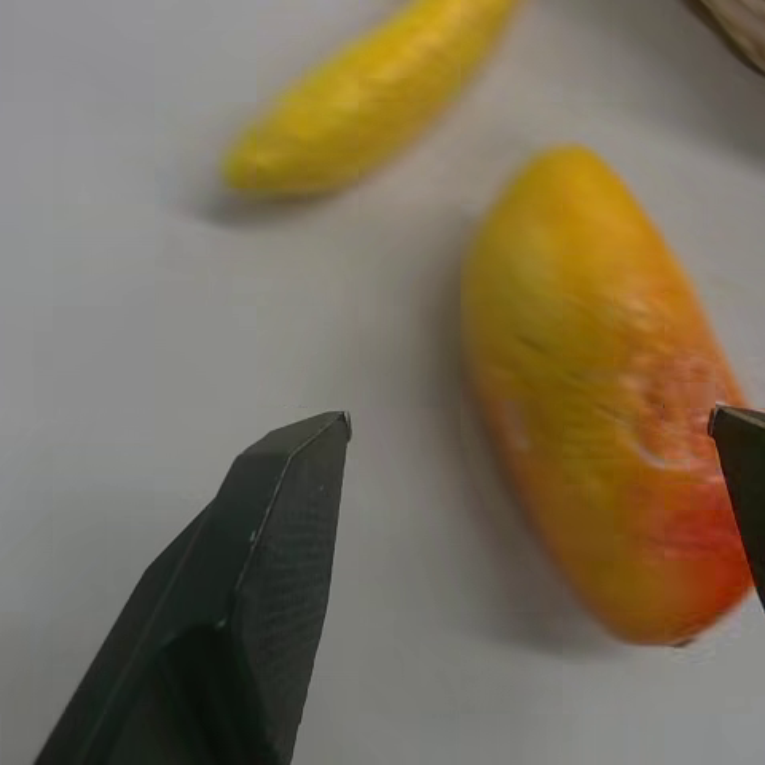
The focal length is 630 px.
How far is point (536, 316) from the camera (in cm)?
13.5
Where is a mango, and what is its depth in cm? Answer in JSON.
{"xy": [596, 365], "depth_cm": 12.9}
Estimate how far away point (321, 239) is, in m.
0.168
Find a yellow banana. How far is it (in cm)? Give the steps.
Position in the image: (356, 110)
Endpoints: (345, 50), (409, 143)
Size in the image = sqrt((409 - 345)^2 + (143 - 50)^2) = 113 px
True size: about 2.9 cm
Distance from the camera = focal length * true size / size in the image = 630 * 2.9 / 113 = 16.2 cm
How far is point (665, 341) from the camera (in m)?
0.129
